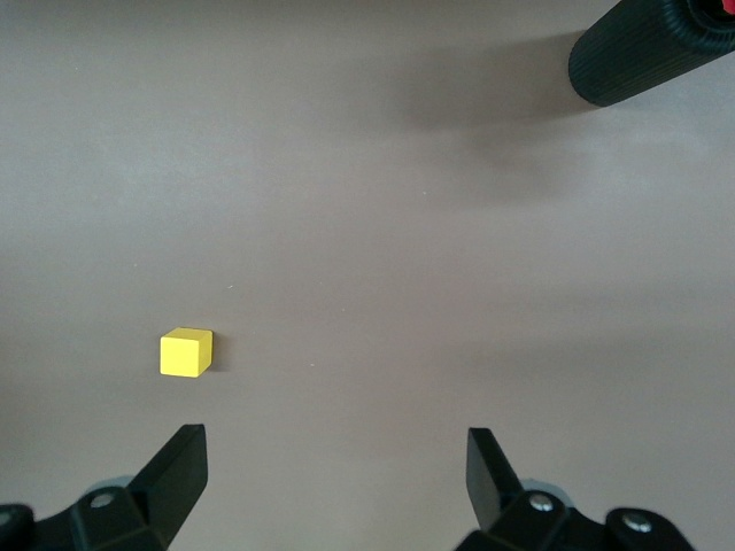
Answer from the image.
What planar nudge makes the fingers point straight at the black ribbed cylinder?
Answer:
10 in to the right and 9 in up to line up with the black ribbed cylinder.
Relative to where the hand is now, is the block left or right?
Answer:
Confirmed: left.
